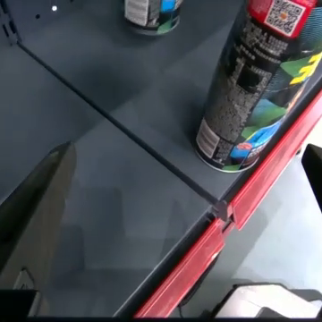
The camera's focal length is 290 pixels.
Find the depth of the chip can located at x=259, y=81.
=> 18.1 cm
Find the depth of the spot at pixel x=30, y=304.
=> 6.4 cm
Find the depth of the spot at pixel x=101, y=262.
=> 22.5 cm
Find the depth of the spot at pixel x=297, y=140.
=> 33.1 cm
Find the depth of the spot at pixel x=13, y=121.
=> 28.3 cm
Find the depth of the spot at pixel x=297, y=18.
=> 14.8 cm
